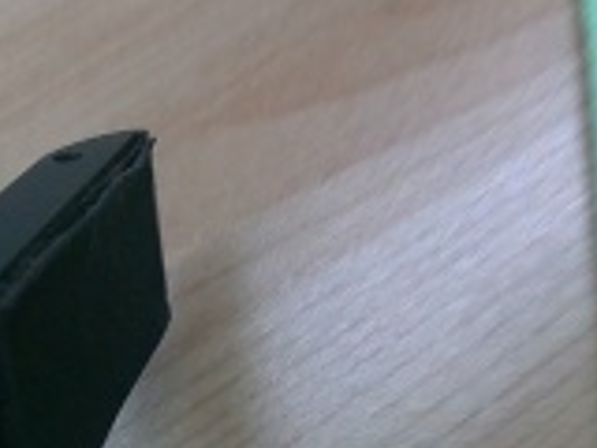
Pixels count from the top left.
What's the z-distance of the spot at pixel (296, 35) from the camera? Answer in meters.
0.124 m.

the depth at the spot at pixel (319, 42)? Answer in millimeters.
123 mm.

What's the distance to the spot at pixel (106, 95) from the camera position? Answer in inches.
5.0 in.

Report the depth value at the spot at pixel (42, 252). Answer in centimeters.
7.5 cm.

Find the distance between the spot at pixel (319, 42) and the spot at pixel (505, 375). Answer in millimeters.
56 mm.

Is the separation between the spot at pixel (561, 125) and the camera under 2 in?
No.

